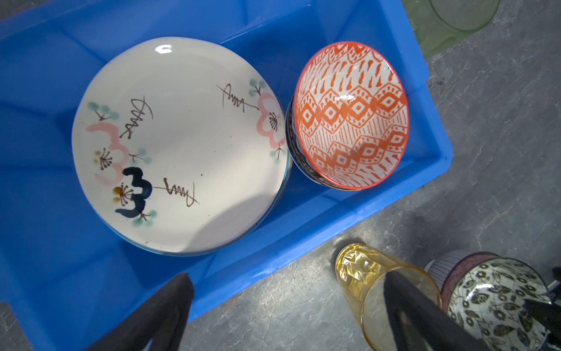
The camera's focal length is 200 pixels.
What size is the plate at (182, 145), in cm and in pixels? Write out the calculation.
True size ≈ 20.0 cm
Edges: (88, 200), (271, 90)
Size in pixels = √((271 - 88)² + (200 - 90)²) = 214 px
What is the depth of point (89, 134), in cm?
18.5
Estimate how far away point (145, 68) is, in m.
0.20
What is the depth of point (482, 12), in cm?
19.4
